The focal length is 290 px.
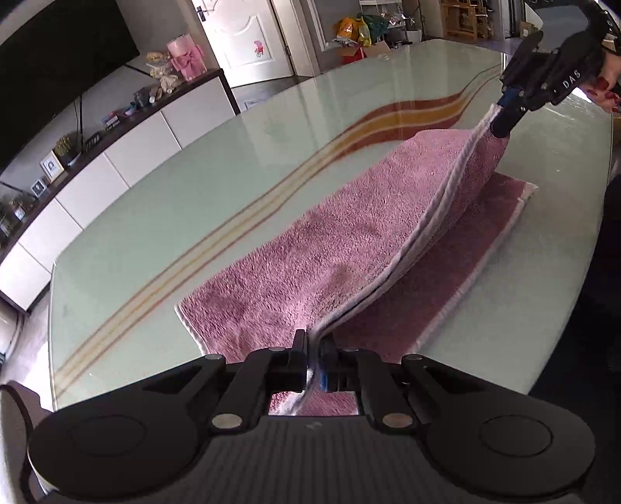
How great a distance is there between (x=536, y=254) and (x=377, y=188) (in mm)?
178

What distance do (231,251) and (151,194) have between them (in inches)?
10.81

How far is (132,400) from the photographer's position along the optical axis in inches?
2.39

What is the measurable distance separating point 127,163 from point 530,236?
165.4 centimetres

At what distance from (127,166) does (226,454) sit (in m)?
1.653

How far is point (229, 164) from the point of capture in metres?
0.435

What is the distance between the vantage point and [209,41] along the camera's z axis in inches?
76.44

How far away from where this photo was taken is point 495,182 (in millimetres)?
269

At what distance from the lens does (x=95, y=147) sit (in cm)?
112.9

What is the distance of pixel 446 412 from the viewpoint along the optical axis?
0.060 m

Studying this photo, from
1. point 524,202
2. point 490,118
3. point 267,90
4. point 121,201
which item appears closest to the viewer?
point 490,118

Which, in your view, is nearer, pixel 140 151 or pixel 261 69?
pixel 140 151

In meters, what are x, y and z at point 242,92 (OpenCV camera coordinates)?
(-0.633, -1.616, 2.233)

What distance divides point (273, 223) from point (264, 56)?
2.454 metres

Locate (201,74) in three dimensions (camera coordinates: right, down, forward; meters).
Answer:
(-0.642, -1.134, 1.314)

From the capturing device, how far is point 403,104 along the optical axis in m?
0.430

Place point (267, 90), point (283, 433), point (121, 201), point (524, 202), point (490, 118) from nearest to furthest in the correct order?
1. point (283, 433)
2. point (490, 118)
3. point (524, 202)
4. point (121, 201)
5. point (267, 90)

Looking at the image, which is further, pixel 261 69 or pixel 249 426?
pixel 261 69

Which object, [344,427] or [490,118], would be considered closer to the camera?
[344,427]

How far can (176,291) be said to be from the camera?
30.2 cm

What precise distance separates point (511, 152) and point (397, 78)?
1.108 ft

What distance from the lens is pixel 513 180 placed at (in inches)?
10.42

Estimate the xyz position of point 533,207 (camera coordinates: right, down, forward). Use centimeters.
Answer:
(24.2, -6.9, 24.7)
